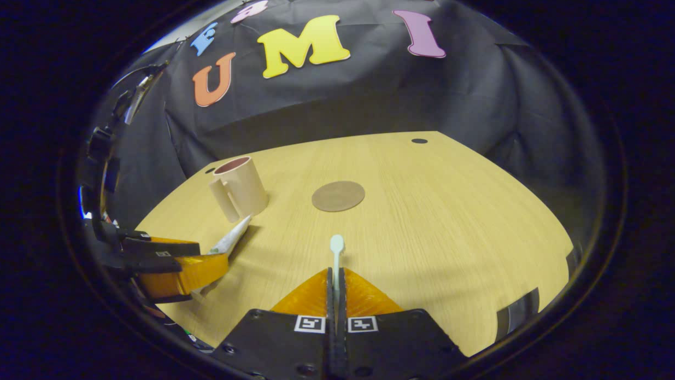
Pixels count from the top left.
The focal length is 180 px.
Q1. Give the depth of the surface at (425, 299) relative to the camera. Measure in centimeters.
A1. 11.0

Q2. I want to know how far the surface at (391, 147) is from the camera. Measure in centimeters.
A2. 47.2

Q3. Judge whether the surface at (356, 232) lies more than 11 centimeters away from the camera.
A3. Yep.

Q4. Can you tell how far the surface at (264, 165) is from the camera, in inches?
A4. 20.6

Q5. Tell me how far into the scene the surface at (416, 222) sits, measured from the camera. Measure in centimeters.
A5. 20.2

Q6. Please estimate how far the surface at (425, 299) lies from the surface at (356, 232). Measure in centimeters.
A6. 12.4

